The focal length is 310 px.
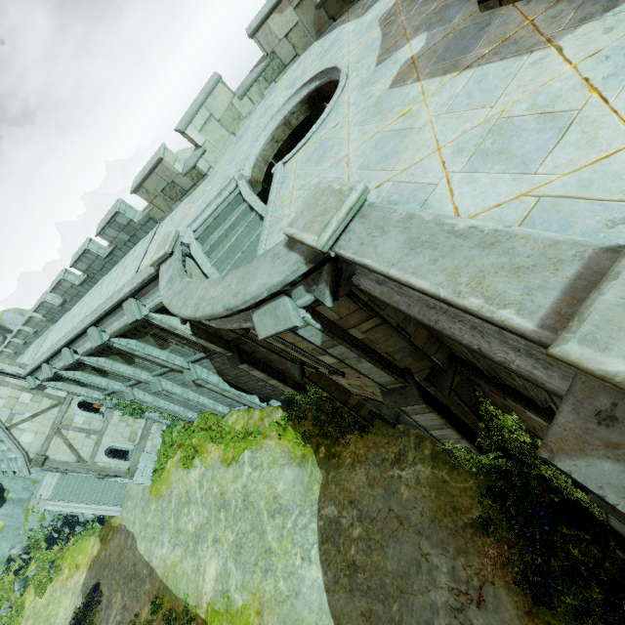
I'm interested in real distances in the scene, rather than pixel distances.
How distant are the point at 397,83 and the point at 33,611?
40496 millimetres

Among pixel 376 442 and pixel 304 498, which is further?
pixel 304 498

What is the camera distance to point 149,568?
63.0 ft

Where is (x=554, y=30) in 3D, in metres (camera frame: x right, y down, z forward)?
(2.48, -2.89, 3.21)

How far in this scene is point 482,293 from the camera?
7.43 ft

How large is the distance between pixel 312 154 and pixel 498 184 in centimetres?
386

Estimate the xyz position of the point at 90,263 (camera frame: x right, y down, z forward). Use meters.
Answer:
(-10.91, -2.42, 15.34)

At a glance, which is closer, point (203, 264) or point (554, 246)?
point (554, 246)

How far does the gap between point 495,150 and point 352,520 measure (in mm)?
13716

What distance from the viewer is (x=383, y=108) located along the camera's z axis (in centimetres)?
484

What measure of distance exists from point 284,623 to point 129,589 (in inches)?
547

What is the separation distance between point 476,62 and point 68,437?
1063 inches

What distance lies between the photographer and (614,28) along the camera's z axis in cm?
274

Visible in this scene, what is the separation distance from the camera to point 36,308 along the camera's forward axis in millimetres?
19531

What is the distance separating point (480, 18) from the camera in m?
4.20

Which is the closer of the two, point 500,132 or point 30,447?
point 500,132

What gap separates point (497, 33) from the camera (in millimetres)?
3811

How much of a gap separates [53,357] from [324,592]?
1709 centimetres

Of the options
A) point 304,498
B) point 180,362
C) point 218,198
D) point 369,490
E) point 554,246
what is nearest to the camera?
point 554,246

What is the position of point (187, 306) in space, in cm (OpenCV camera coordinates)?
(-247, -12, 614)

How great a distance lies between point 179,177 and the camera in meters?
10.9

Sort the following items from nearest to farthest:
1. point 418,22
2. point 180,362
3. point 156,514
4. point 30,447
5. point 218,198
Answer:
point 418,22, point 218,198, point 180,362, point 30,447, point 156,514

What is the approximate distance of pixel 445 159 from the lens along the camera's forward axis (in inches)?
134
